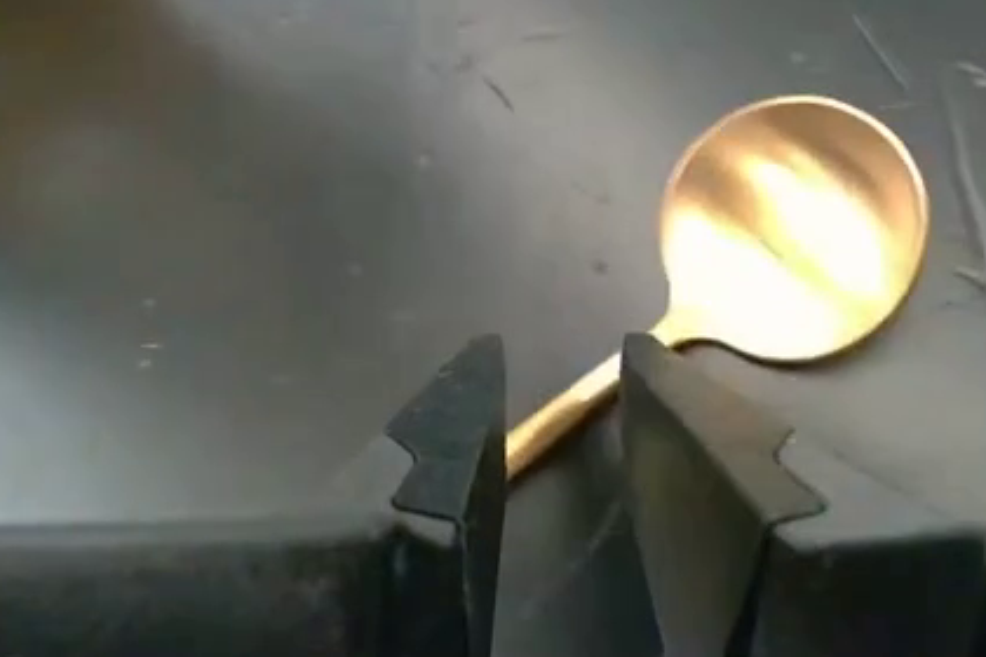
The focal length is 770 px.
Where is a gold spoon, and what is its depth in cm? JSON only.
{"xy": [794, 200], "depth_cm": 12.2}
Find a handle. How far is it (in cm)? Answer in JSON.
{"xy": [585, 397], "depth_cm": 12.7}
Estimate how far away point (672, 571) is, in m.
0.089
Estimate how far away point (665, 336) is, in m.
0.125
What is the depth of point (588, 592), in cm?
11.9
